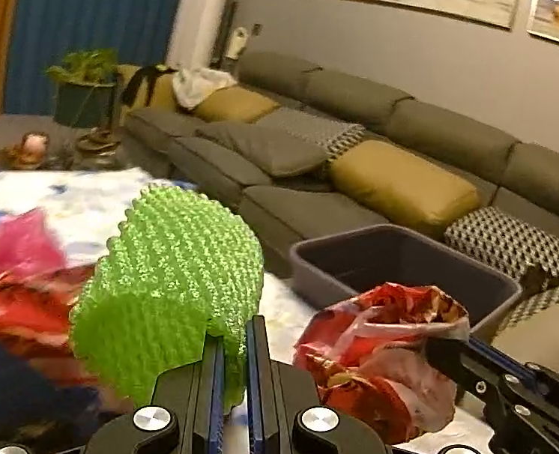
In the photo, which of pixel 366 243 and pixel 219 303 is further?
pixel 366 243

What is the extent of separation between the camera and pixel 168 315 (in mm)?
108

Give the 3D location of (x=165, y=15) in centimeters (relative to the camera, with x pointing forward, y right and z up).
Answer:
(319.3, -85.8, 164.3)

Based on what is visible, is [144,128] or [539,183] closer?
[539,183]

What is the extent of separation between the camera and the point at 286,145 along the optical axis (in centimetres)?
208.9

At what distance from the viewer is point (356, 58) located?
254.5 centimetres

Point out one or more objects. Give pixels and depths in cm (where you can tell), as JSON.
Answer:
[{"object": "large red snack bag", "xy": [32, 305], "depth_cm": 21.6}, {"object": "green foam net", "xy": [174, 312]}]

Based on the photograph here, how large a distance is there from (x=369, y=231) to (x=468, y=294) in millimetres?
163

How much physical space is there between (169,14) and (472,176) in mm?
2585

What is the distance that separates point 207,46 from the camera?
126.58 inches

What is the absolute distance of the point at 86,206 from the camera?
564 mm

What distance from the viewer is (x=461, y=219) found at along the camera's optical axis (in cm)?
166.9

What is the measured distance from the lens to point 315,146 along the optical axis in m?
2.100

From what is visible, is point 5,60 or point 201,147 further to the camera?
point 5,60

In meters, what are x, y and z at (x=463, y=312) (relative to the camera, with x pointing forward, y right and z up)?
(0.231, 0.100, -0.046)

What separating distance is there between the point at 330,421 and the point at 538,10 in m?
2.295

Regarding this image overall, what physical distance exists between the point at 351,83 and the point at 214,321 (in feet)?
8.036

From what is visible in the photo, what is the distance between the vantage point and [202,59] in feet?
10.622
